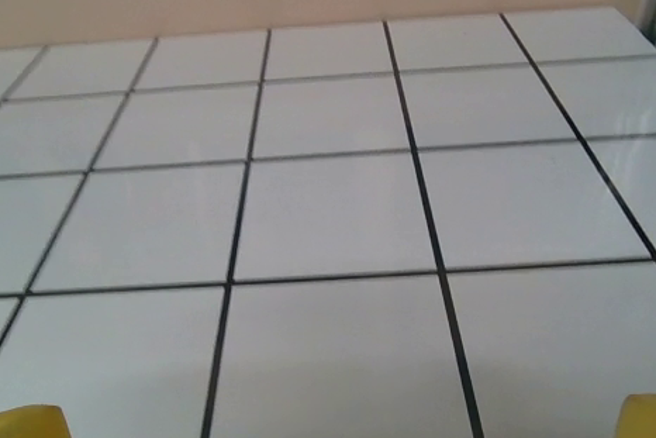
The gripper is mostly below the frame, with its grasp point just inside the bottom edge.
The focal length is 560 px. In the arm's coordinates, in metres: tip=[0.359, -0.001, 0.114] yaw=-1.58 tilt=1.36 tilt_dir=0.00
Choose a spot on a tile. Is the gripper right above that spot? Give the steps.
Tile: at (121, 359)
Spot straight below the gripper: below the image
Gap right in the image ≈ -0.095 m
Gap up in the image ≈ 0.096 m
Image right, in the arm's axes = (cos(yaw), sin(yaw)) = (cos(-1.58), sin(-1.58)) = (-0.009, -1.000)
Image up, in the arm's axes = (-sin(yaw), cos(yaw)) = (1.000, -0.009)
Move = gap right * image right + gap up * image up = -0.095 * (-0.009, -1.000) + 0.096 * (1.000, -0.009) = (0.097, 0.094) m
Goal = tip + move = (0.359, -0.001) + (0.097, 0.094) = (0.456, 0.093) m
Distance to move = sqrt(0.097^2 + 0.094^2) = 0.135 m
Lined up (within 0.02 m)? 0.135 >= 0.02, so no
